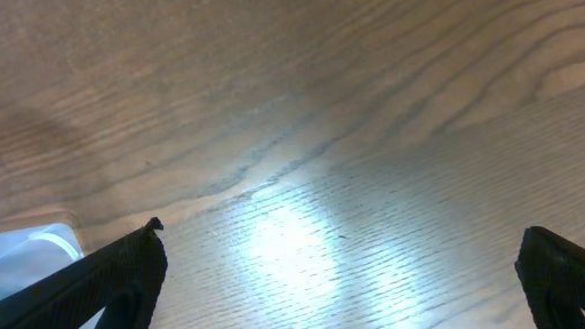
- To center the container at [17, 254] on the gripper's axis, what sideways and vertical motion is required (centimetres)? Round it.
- Left by 26 cm, then down by 15 cm
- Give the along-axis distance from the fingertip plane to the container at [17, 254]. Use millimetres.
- About 154 mm
